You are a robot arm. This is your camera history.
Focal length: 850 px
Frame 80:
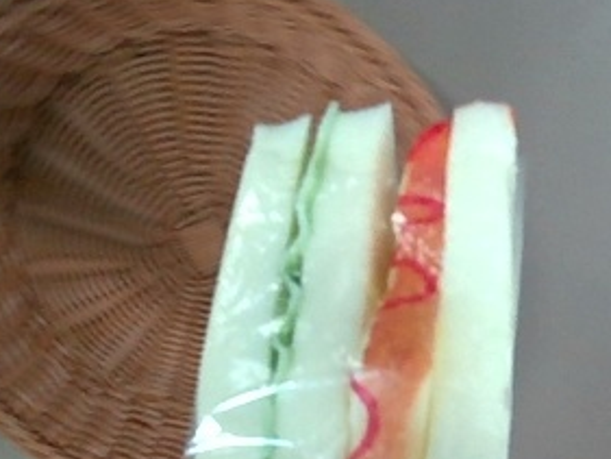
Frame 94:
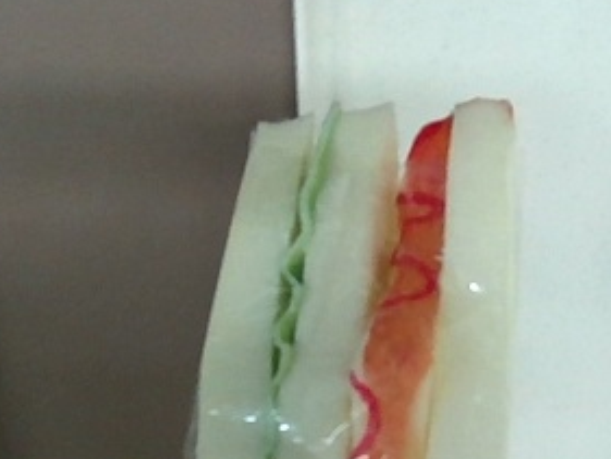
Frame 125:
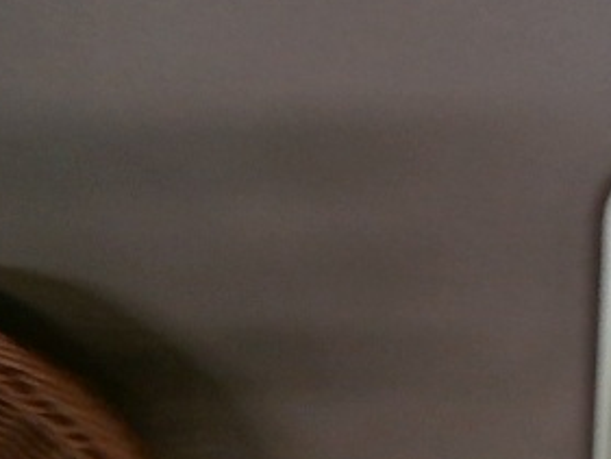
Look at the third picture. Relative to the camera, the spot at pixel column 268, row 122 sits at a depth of 37 centimetres.
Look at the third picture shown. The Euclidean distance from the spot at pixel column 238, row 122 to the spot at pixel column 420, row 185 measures 8 centimetres.
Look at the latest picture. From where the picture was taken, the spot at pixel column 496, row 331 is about 37 centimetres away.
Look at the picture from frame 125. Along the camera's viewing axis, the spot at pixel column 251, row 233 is 39 centimetres out.
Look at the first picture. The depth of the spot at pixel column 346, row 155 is 16 centimetres.
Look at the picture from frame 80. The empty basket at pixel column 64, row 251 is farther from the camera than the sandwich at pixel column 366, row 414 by 37 centimetres.
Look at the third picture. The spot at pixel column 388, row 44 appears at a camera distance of 35 centimetres.
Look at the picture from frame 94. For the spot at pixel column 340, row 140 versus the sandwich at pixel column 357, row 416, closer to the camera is the sandwich at pixel column 357, row 416.
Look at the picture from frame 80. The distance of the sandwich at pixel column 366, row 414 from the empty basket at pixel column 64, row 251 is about 40 centimetres.
